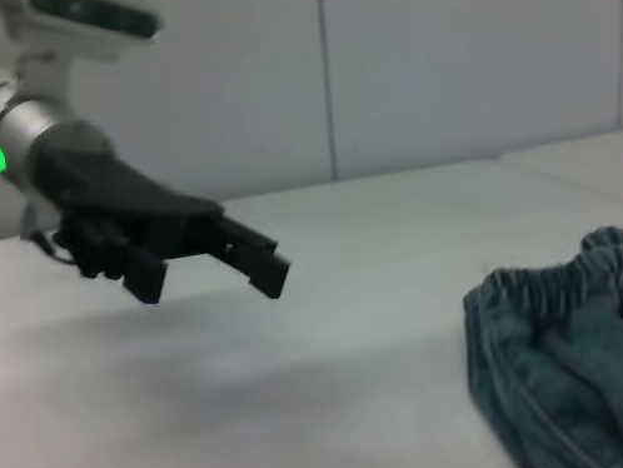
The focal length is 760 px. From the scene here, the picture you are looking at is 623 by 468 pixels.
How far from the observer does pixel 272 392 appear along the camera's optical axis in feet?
1.46

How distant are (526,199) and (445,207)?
0.08 meters

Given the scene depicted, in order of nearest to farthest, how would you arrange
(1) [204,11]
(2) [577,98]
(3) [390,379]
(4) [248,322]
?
1. (3) [390,379]
2. (4) [248,322]
3. (1) [204,11]
4. (2) [577,98]

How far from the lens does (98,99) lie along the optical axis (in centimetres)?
78.6

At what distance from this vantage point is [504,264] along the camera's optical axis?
1.962 feet

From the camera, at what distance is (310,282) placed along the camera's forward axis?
1.968 ft

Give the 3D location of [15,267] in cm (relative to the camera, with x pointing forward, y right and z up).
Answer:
(70.3, -27.6, -3.1)

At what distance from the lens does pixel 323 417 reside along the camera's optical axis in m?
0.41

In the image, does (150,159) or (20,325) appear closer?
(20,325)

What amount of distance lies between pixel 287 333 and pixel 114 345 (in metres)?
0.12

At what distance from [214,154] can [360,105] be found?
0.18 metres

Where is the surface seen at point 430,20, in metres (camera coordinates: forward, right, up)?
(0.857, 0.135, 0.241)

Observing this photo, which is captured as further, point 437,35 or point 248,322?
point 437,35

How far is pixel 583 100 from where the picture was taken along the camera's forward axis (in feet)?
3.11

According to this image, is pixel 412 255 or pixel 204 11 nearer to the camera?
pixel 412 255

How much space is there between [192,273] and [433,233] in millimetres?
217

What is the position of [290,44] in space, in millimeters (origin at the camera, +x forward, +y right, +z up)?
(821, -22, 207)

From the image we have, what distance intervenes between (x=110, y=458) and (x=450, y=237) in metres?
0.37

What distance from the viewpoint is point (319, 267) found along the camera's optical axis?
24.84 inches

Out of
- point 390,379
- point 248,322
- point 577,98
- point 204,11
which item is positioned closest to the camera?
point 390,379

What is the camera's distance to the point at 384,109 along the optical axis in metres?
0.88

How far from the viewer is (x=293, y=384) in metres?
0.45

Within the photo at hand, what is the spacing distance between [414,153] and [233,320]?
17.03 inches
